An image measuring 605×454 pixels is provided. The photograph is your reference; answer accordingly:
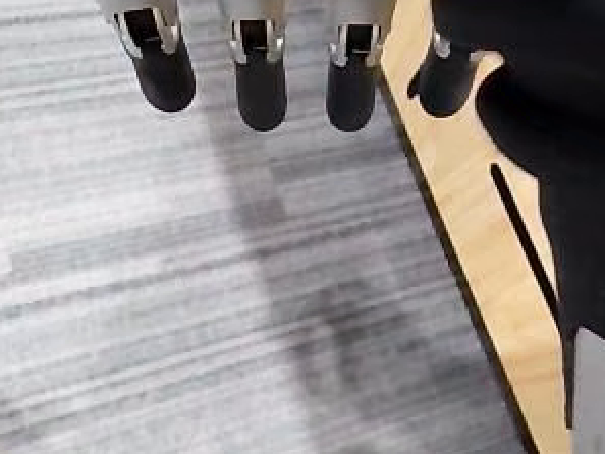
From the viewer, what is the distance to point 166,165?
62.6 cm

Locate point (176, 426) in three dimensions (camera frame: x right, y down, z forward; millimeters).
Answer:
(-112, 178, 537)

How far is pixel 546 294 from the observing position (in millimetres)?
447

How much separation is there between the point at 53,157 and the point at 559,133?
2.005ft

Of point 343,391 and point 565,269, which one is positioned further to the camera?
point 343,391

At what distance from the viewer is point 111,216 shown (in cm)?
59.4

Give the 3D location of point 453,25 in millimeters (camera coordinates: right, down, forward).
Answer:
(15, -20, 63)

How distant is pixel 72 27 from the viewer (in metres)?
0.661

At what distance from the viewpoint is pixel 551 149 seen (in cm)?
5.5

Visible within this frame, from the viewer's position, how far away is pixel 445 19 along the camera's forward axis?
64 millimetres

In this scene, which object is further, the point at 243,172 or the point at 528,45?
the point at 243,172

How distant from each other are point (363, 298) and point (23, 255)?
1.066 ft

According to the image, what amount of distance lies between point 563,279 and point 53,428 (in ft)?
1.755

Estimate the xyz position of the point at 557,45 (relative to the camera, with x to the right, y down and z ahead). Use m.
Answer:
(0.020, -0.014, 0.049)

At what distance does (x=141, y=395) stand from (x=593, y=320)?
0.527 metres

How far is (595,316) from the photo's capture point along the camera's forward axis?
6.2cm

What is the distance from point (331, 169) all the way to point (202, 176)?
0.138 meters

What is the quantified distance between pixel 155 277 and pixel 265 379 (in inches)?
5.58

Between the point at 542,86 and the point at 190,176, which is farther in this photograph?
the point at 190,176

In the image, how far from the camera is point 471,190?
0.519 m

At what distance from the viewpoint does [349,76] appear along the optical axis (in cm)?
17.5
